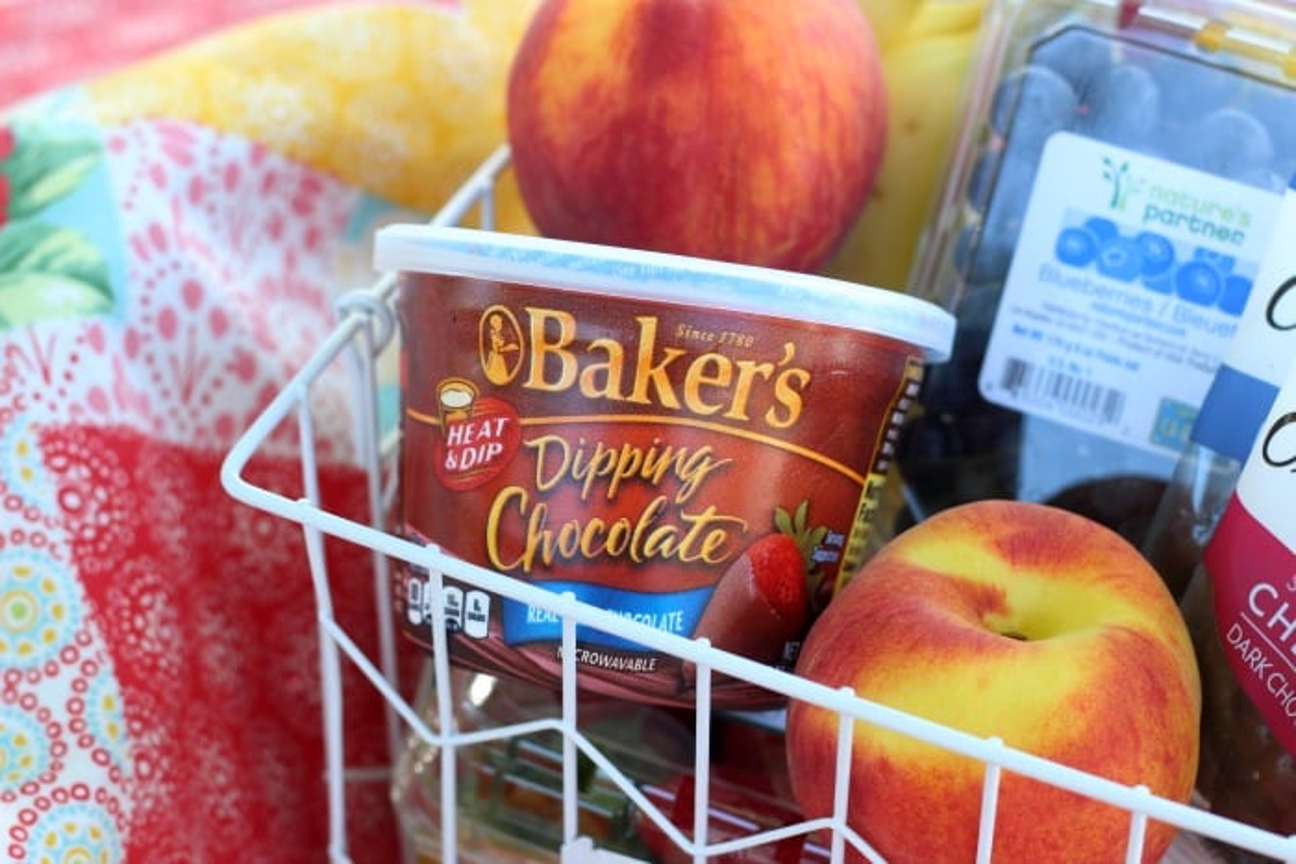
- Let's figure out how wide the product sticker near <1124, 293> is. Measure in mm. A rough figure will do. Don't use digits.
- sixty-one millimetres
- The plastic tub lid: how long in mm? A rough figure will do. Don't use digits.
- one hundred eight millimetres
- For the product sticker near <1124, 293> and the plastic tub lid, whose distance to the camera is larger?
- the product sticker
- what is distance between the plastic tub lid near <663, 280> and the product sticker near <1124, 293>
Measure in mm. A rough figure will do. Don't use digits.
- one hundred twenty-six millimetres
